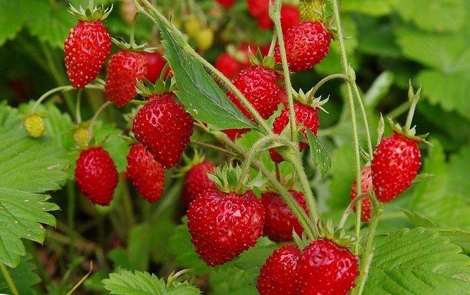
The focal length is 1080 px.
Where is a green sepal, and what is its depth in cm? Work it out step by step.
Pixel: (91, 13)
Endpoints: (68, 11), (110, 13)
Size in the image = sqrt((110 - 68)^2 + (13 - 11)^2) = 42 px
Physical size: about 1.0 cm
Depth = focal length * physical size / size in the image = 1080 * 1.0 / 42 = 25.7 cm
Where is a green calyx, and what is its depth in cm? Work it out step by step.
Pixel: (233, 179)
Endpoints: (207, 175), (263, 184)
Size in the image = sqrt((263 - 207)^2 + (184 - 175)^2) = 57 px
Physical size: about 1.3 cm
Depth = focal length * physical size / size in the image = 1080 * 1.3 / 57 = 24.6 cm
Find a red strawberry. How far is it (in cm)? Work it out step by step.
Pixel: (224, 224)
Endpoints: (194, 245), (259, 200)
Size in the image = sqrt((259 - 194)^2 + (245 - 200)^2) = 79 px
Physical size: about 1.8 cm
Depth = focal length * physical size / size in the image = 1080 * 1.8 / 79 = 24.6 cm
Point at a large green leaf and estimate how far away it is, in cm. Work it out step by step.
Pixel: (199, 87)
Endpoints: (156, 23), (229, 128)
Size in the image = sqrt((229 - 156)^2 + (128 - 23)^2) = 128 px
Physical size: about 2.9 cm
Depth = focal length * physical size / size in the image = 1080 * 2.9 / 128 = 24.5 cm
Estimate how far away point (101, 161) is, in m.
0.293
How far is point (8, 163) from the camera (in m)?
0.296
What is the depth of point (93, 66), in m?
0.264
